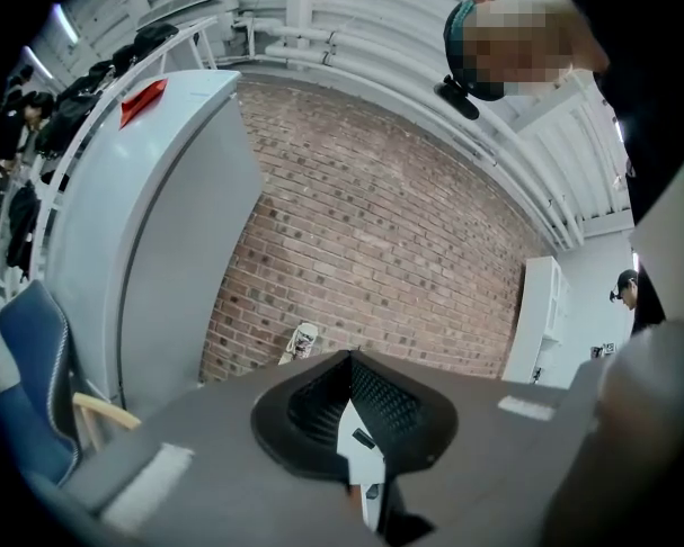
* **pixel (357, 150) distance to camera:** 89.4 centimeters
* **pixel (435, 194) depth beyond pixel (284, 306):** 18.3 centimeters
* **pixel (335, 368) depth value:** 9.0 centimeters
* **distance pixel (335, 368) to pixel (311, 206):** 85.6 centimeters
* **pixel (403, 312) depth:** 89.6 centimeters
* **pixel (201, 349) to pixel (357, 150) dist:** 135.4 centimeters
